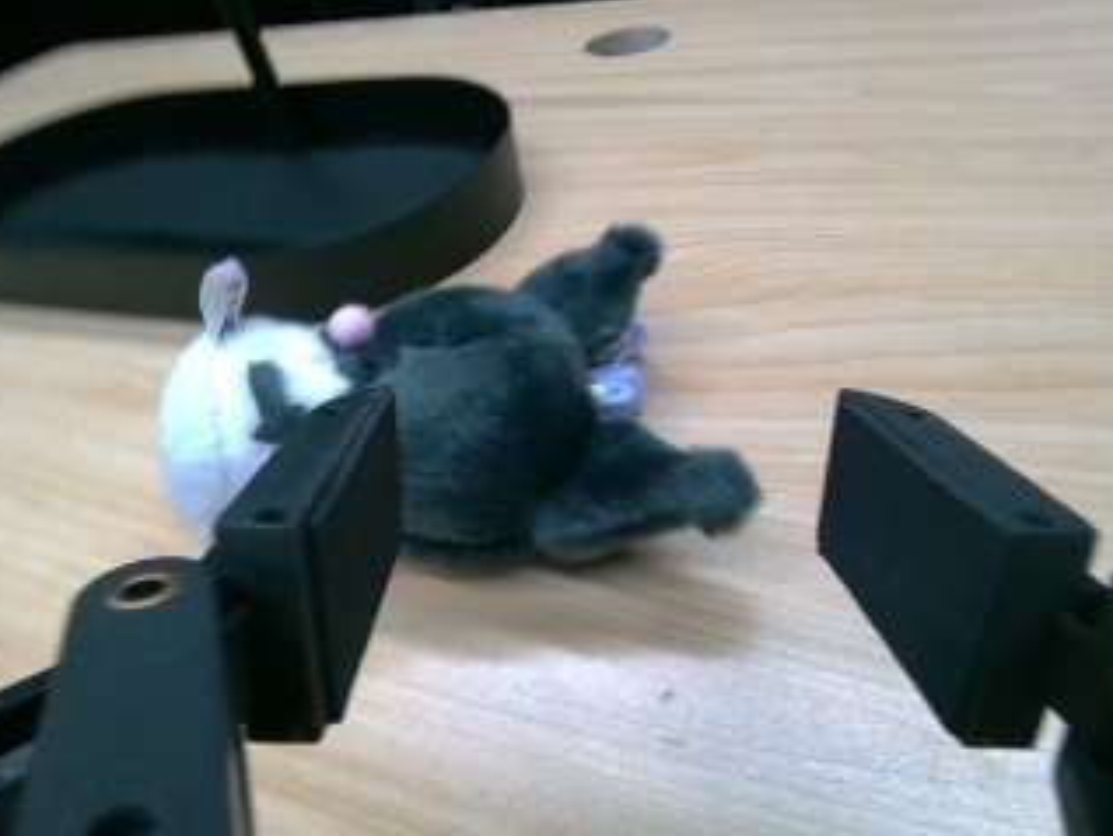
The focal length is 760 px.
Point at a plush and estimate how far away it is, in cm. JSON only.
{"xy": [537, 473], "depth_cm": 15.2}
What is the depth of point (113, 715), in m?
0.052
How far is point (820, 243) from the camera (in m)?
0.252
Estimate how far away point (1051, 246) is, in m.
0.231
